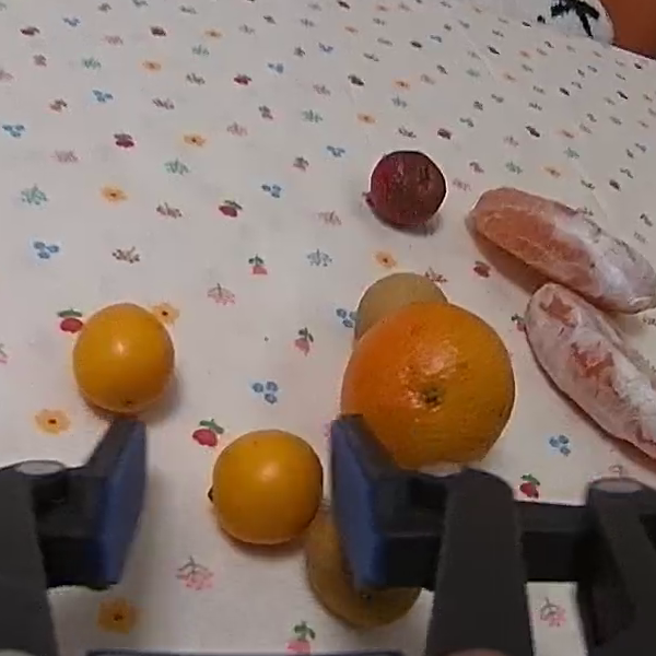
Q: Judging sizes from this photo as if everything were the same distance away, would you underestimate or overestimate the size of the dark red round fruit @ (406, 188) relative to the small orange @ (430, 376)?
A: underestimate
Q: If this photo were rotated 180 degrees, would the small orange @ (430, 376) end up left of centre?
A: yes
